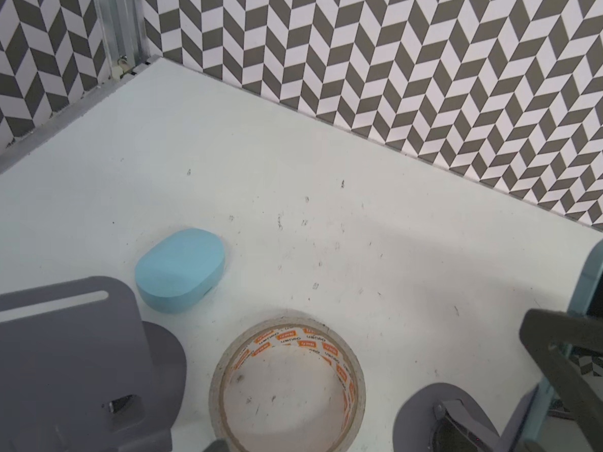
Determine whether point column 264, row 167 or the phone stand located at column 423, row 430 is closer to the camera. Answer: That's the phone stand located at column 423, row 430.
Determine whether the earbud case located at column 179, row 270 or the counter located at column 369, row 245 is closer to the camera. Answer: That's the earbud case.
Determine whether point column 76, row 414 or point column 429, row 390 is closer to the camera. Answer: That's point column 76, row 414.
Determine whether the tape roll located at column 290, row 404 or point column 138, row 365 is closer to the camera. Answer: That's point column 138, row 365.
